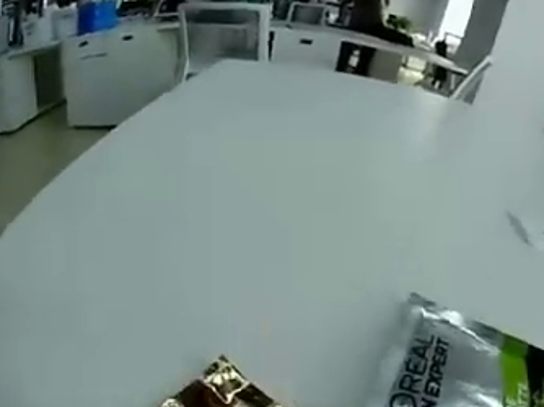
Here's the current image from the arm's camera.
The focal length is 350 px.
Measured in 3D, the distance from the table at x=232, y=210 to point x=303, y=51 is 1969 millimetres.
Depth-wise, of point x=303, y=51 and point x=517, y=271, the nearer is point x=517, y=271.
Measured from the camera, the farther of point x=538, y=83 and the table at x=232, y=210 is point x=538, y=83.
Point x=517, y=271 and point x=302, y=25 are 2836 millimetres apart.
